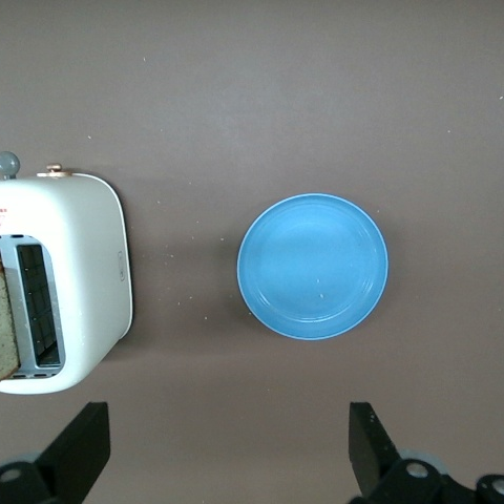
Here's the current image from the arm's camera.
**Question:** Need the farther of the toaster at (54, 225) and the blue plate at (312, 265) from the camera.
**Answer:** the blue plate

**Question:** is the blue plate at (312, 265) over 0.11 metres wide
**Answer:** yes

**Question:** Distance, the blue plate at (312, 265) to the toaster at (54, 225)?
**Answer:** approx. 31.8 centimetres

